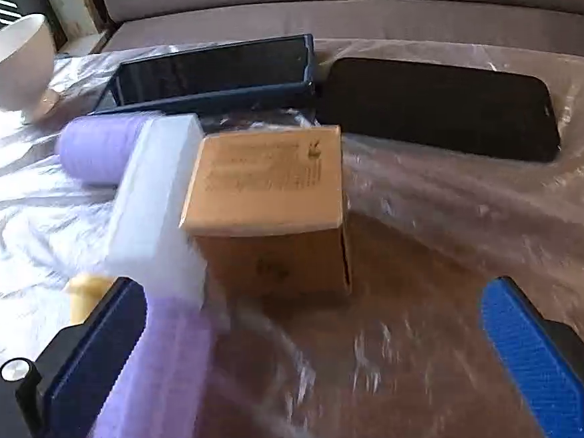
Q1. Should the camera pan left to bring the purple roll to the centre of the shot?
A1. yes

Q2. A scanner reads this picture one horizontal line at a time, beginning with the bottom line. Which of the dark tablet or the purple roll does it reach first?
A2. the purple roll

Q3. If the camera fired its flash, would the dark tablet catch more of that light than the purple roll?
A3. no

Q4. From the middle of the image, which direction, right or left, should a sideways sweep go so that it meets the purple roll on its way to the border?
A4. left

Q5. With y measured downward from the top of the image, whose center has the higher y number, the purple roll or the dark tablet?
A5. the purple roll

